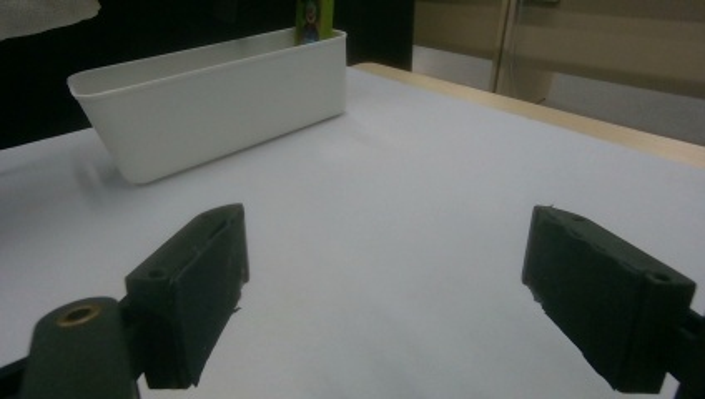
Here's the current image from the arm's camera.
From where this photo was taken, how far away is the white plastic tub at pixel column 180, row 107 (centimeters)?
33.5 centimeters
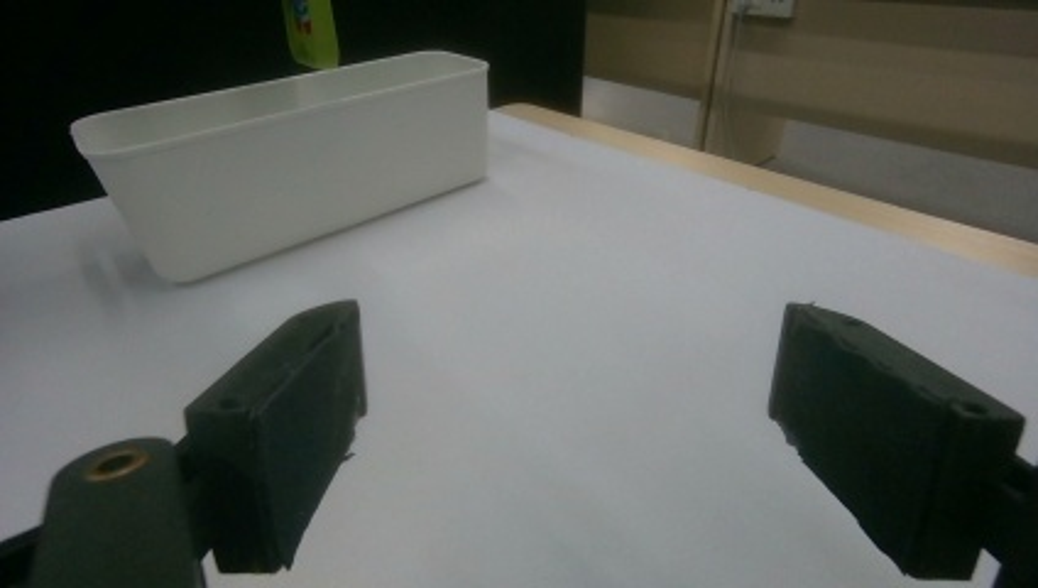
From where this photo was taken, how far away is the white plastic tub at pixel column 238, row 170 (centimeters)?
33.2 centimeters
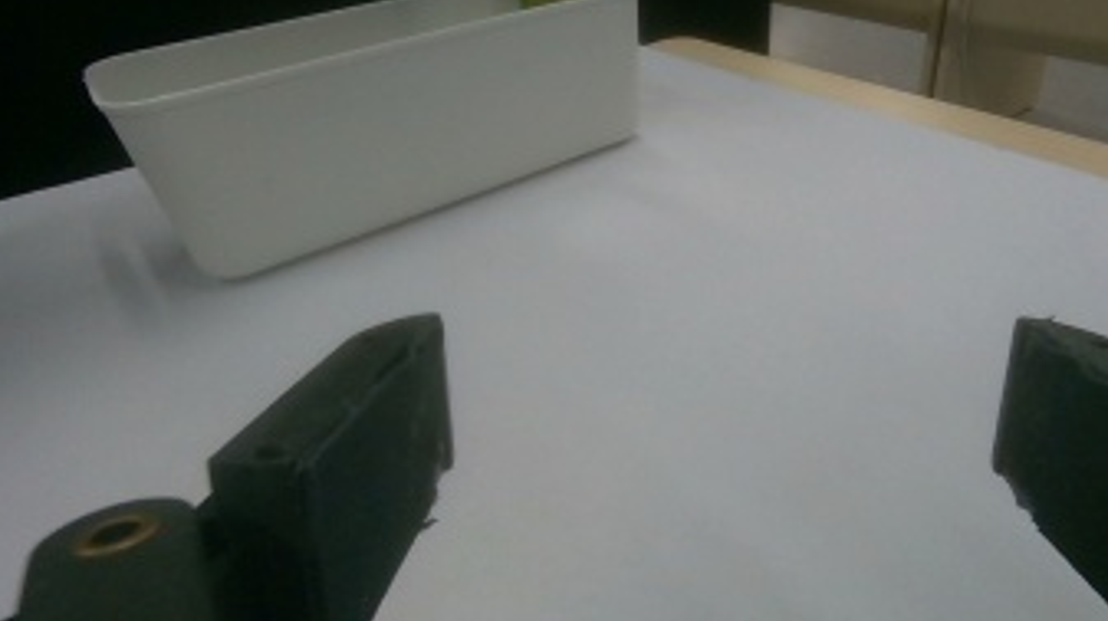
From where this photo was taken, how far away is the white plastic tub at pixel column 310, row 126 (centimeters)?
33.4 centimeters
